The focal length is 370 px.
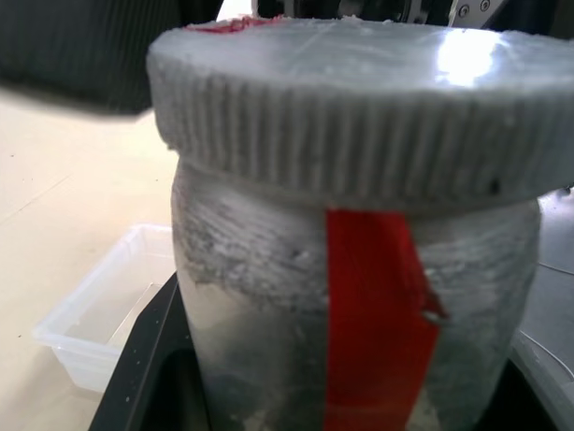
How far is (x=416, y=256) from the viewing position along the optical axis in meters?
0.052

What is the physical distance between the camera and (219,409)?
0.062 m

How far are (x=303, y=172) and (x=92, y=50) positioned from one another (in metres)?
0.042

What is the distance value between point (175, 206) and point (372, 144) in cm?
3.5

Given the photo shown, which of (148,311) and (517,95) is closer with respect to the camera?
(517,95)

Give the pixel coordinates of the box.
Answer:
(103, 313)

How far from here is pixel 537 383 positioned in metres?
0.060

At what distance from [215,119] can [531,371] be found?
6.6 cm

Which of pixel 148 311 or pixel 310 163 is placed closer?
pixel 310 163

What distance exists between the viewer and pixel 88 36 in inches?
2.31

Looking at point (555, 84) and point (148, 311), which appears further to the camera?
point (148, 311)

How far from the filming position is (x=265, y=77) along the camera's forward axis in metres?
0.046

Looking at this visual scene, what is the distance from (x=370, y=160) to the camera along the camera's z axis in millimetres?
47

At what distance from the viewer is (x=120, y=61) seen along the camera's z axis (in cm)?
6.4

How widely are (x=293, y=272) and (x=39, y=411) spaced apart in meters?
0.214

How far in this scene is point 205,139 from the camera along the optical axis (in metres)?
0.053

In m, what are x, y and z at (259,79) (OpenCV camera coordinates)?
(-0.003, -0.017, 0.046)

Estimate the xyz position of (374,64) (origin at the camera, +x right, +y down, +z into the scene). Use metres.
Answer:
(0.012, -0.021, 0.051)
